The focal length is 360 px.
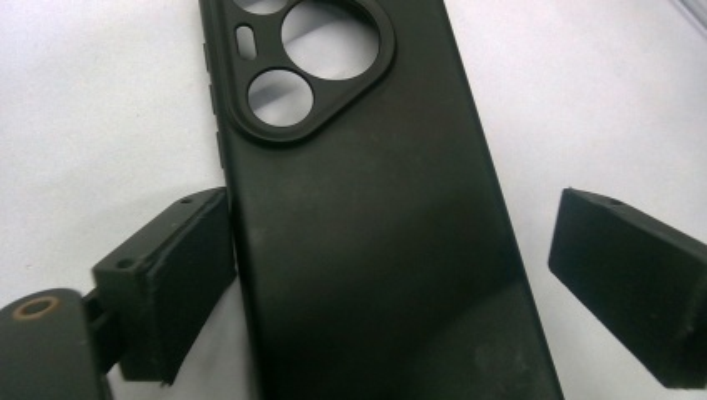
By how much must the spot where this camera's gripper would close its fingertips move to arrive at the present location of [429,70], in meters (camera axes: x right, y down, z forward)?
(0.014, -0.042, 0.000)

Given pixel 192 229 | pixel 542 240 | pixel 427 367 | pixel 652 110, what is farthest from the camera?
pixel 652 110

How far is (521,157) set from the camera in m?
0.122

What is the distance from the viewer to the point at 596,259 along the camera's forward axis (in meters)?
0.079

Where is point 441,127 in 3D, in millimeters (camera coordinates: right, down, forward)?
(26, -22, 108)

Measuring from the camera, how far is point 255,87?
0.355ft

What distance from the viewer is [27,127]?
9.8 centimetres

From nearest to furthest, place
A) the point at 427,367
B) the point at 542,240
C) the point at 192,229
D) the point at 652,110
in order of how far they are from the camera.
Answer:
the point at 192,229, the point at 427,367, the point at 542,240, the point at 652,110

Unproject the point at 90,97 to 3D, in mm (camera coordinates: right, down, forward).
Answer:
(-75, -29, 103)

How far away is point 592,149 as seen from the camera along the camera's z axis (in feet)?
0.417

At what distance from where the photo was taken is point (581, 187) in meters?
0.123

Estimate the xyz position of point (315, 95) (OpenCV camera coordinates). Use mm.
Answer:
(-11, -29, 102)

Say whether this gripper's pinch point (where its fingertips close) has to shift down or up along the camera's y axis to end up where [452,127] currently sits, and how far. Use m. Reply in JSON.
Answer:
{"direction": "up", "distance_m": 0.024}

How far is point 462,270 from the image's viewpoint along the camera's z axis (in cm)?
9.8

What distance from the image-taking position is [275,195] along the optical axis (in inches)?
3.75

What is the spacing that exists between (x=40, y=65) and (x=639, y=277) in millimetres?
158

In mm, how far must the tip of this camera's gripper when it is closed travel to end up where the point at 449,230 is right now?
21

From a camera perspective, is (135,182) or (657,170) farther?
(657,170)

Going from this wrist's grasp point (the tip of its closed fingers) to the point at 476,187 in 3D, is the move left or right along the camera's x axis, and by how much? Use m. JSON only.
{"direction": "right", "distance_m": 0.026}

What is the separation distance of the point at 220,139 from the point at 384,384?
77 millimetres

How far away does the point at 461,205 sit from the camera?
10.3cm

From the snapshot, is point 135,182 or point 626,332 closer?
point 626,332

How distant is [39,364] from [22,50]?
0.332 ft

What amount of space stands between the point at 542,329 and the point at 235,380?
8.3 cm

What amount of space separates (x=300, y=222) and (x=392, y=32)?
2.58 inches

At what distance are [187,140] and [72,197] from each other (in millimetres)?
33
